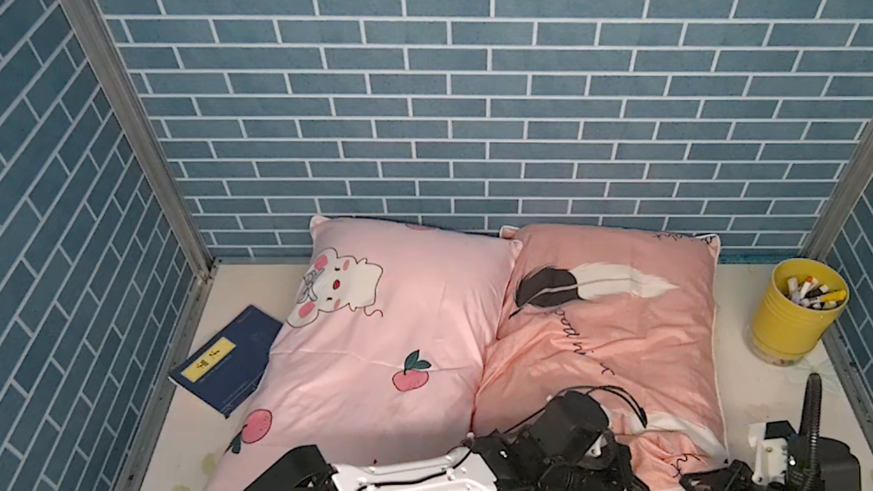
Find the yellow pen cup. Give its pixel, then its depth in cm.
(802, 302), 99.0 cm
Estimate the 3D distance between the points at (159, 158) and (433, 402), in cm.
62.7
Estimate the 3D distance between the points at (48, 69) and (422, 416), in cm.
66.8
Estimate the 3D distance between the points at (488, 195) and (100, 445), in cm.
73.9
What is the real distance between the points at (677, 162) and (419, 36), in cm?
48.6
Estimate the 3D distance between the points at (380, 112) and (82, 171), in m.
0.44
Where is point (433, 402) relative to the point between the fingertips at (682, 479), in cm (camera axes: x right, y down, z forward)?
-32.6, -8.6, 9.8
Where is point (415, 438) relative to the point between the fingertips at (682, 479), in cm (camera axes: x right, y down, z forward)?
-34.7, -4.3, 4.7
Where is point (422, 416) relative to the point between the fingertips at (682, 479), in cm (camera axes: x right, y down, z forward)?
-34.0, -7.0, 7.2
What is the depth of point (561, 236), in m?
1.16
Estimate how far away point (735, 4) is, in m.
0.90
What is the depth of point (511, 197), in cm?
115.8
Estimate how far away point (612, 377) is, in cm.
94.7
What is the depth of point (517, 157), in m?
1.09
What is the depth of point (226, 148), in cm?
107.0
